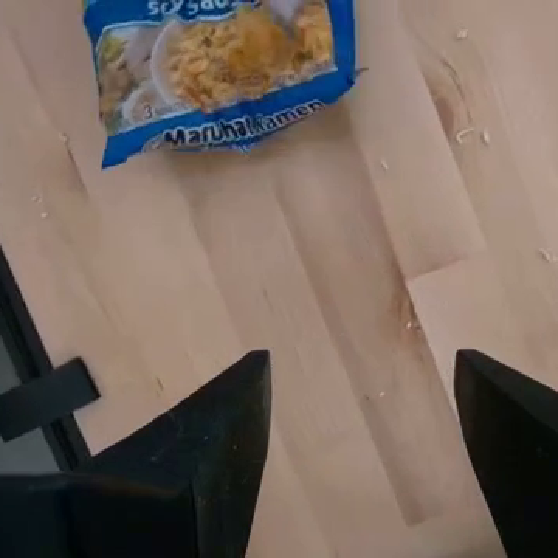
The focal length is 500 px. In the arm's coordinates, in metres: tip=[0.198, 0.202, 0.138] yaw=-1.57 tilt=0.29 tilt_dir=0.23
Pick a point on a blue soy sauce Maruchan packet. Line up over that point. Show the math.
Blue soy sauce Maruchan packet: pixel (220, 68)
Spot straight below the gripper: (361, 293)
Error right in the image ~ -0.063 m
Error up in the image ~ 0.103 m
Image right, in the arm's axes = (cos(yaw), sin(yaw)) = (cos(-1.57), sin(-1.57)) = (0.001, -1.000)
Image up, in the arm's axes = (-sin(yaw), cos(yaw)) = (1.000, 0.001)
Move = error right * image right + error up * image up = -0.063 * (0.001, -1.000) + 0.103 * (1.000, 0.001) = (0.103, 0.063) m
New position = tip + move = (0.198, 0.202) + (0.103, 0.063) = (0.301, 0.265) m
Length of the move = sqrt(0.103**2 + 0.063**2) = 0.121 m
Already lined up (within 0.02 m)? 0.121 >= 0.02, so no
